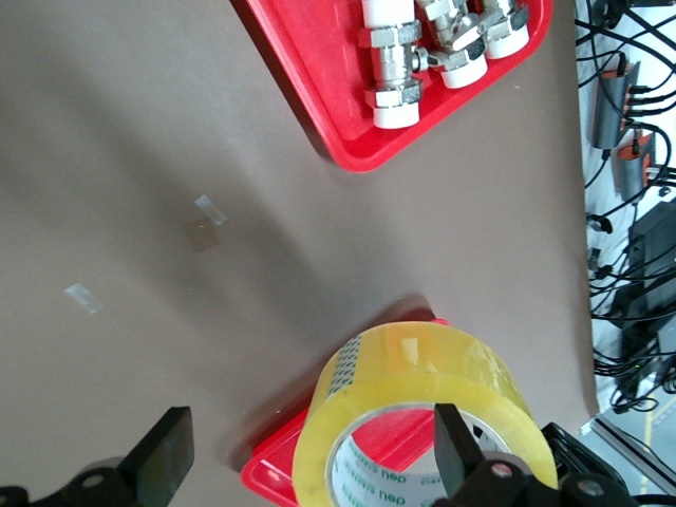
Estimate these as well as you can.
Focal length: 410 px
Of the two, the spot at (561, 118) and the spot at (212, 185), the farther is the spot at (561, 118).
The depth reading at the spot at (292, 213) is 41 cm.
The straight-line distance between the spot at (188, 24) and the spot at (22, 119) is 13 cm.
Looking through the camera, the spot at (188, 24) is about 30 cm away.
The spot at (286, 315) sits 46 cm from the camera.
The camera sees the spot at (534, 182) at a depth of 54 cm.
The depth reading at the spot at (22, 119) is 28 cm.
